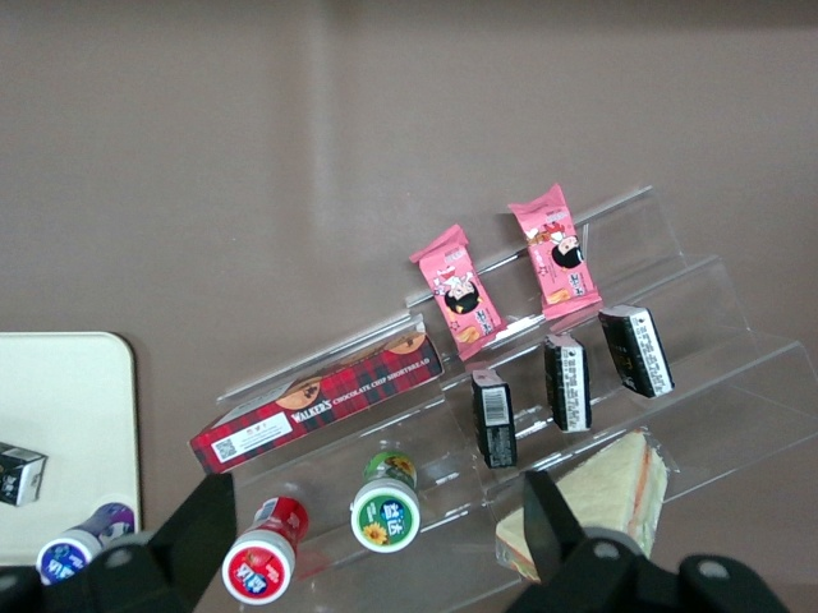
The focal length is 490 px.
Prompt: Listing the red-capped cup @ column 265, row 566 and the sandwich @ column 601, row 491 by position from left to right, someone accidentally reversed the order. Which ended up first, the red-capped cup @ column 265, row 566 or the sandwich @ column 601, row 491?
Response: the sandwich

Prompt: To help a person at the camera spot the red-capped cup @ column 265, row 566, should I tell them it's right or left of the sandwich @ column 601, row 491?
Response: left

